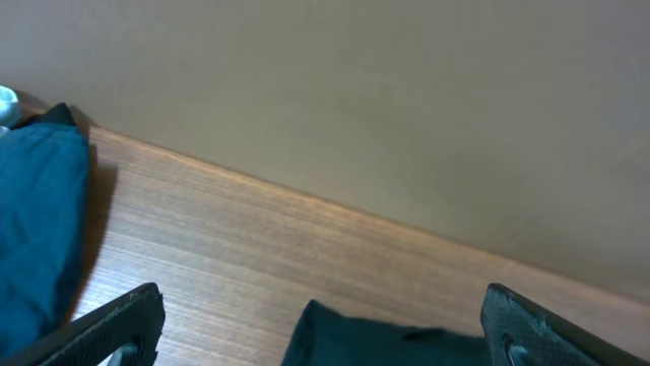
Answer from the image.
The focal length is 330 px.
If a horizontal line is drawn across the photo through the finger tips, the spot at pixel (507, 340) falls below it.
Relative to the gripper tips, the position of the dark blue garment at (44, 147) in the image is higher.
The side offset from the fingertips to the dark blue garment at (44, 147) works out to 10in left.
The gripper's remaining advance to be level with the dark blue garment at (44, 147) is 8in.
